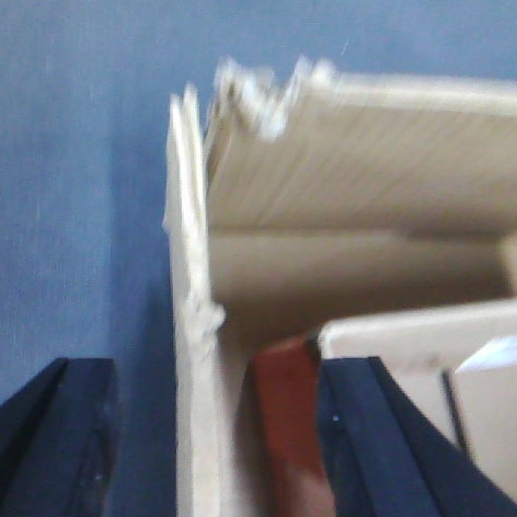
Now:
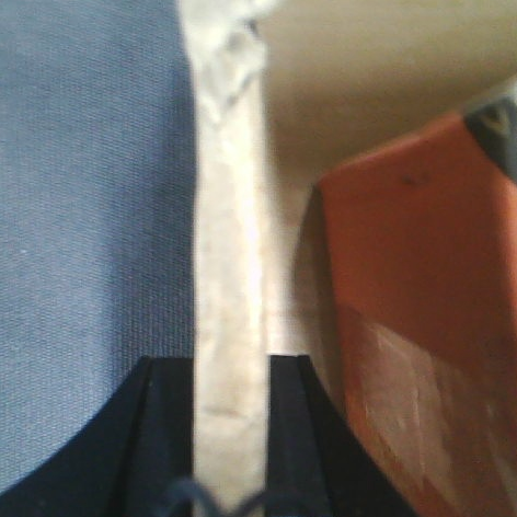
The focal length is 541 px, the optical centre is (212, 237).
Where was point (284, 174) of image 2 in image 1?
[230, 359]
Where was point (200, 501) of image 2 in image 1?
out of view
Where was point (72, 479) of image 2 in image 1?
on the gripper
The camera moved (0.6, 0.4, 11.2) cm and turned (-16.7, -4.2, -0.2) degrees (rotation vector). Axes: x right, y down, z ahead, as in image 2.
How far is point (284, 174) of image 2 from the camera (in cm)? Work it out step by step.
In image 1: (230, 359)
Lens distortion: small
Without the rotation = (230, 359) rotated by (16.7, 4.2, 0.2) degrees = (269, 200)
Disparity in y = 200 - 174 = 26 px
Pixels from centre = 200 - 237 = -37 px
Depth = (focal length * move down - pixels from centre * move ahead) / disparity = (541 * 0.4 - (-37) * 11.2) / 26 = (216.4 - (-414.4)) / 26 = 630.8 / 26 = 24.3 cm
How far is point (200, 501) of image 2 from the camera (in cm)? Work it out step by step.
In image 1: out of view, so can't triangulate
Depth: about 7.2 cm
